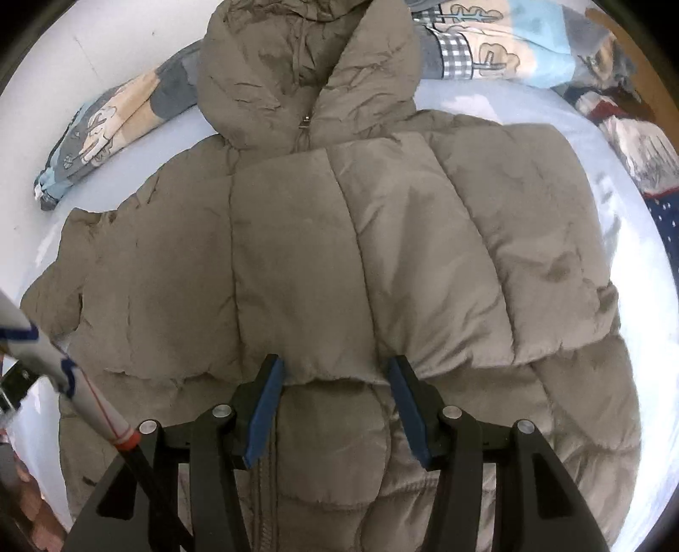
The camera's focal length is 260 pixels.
Could you check which is nearer to the camera, point (392, 140) or point (365, 446)?
point (365, 446)
How far does point (445, 180) lie from the point of view of this shot, in centimetres?
approximately 14 cm
Using depth, how far is point (339, 201) from point (445, 180), in centimetres?
approximately 7 cm
Tell which is farther away: point (194, 133) or point (374, 368).
point (194, 133)
In terms of depth, which comes first from the camera: point (482, 352) or point (339, 201)?
point (482, 352)
Please determine how far apart point (482, 352) and point (194, 133) are. Use centimetres.
approximately 47 cm
Taking depth into account, what's the distance between point (392, 140) and point (365, 446), in centimetres?
approximately 19 cm
